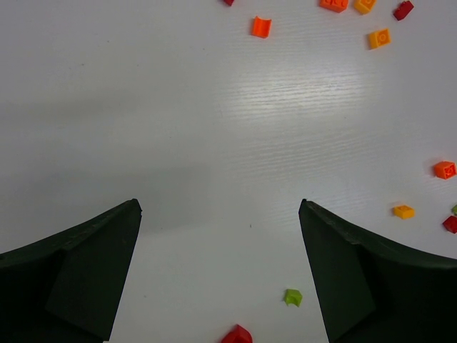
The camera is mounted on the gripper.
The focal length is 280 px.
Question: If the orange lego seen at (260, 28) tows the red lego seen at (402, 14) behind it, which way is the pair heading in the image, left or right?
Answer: left

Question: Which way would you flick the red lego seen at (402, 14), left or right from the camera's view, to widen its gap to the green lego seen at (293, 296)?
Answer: right

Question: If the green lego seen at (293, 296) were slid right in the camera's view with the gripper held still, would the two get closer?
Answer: no

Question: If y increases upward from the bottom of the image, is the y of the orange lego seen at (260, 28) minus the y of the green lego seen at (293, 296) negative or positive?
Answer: positive

